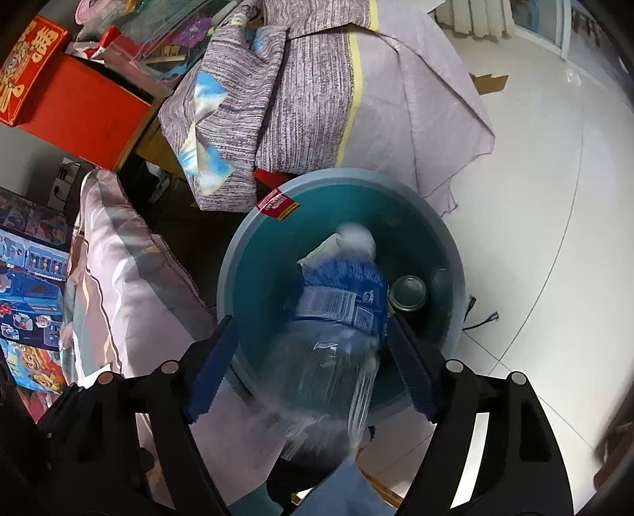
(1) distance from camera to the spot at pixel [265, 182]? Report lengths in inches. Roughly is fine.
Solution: approximately 10in
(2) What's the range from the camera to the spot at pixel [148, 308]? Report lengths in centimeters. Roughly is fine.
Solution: approximately 21cm
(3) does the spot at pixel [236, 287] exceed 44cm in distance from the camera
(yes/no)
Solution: no
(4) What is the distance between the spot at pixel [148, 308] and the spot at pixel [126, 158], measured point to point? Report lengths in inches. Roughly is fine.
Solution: approximately 17in
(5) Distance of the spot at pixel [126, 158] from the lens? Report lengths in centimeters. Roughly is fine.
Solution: approximately 40cm
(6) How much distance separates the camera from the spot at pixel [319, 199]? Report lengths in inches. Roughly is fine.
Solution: approximately 10in
